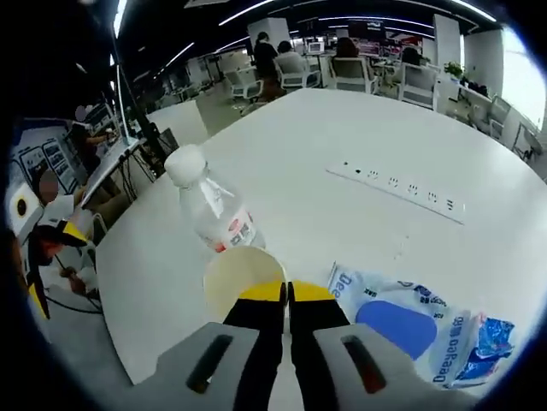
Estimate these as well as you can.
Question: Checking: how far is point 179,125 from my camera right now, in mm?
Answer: 1556 mm

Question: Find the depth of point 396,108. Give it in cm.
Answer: 53 cm

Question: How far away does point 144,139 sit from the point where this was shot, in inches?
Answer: 18 in

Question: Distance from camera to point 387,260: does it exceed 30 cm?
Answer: no

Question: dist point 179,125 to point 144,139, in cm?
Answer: 139 cm

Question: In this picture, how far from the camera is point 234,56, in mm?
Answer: 3804 mm

